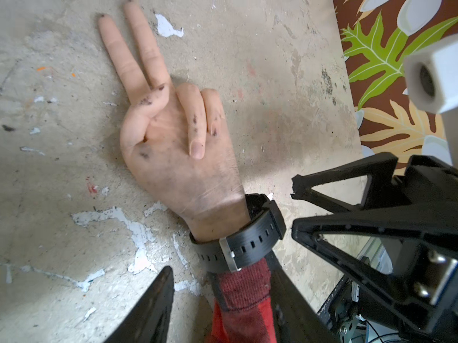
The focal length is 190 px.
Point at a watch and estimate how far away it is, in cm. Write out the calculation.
Position in the image: (227, 254)
Opposite edges: (201, 263), (279, 209)
Size in pixels = sqrt((279 - 201)**2 + (263 - 209)**2) = 95 px
Physical size ~ 7.0 cm
Distance from the camera = focal length * physical size / size in pixels = 190 * 7.0 / 95 = 14.0 cm
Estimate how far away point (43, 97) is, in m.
0.128
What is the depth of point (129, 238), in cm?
15.1
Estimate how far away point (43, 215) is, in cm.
12.2
